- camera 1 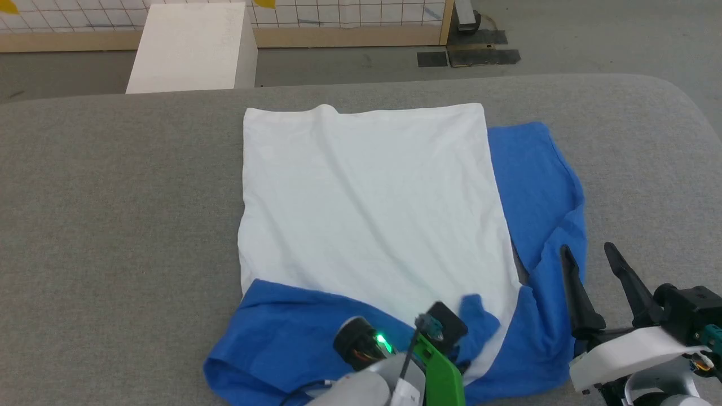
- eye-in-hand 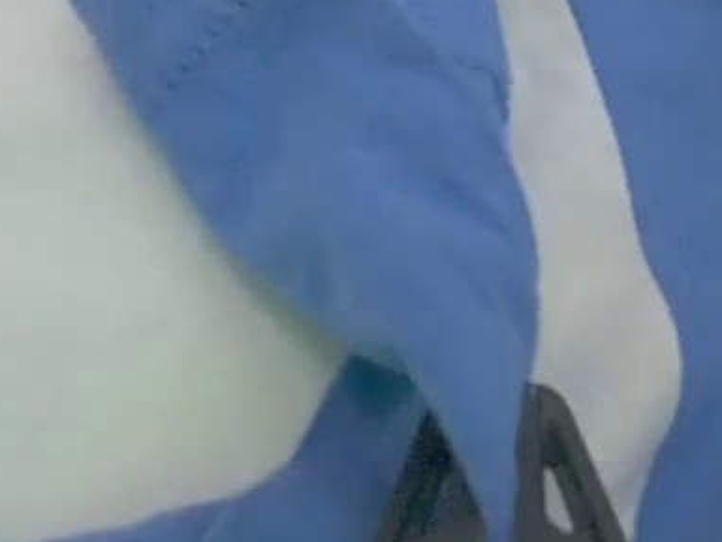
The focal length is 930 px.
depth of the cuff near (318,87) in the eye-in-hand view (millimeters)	136
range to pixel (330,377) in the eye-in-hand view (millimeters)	136
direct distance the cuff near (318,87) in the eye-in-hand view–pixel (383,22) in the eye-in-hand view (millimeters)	14
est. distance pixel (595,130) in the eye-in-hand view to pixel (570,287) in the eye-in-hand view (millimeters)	30
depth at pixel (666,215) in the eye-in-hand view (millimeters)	154
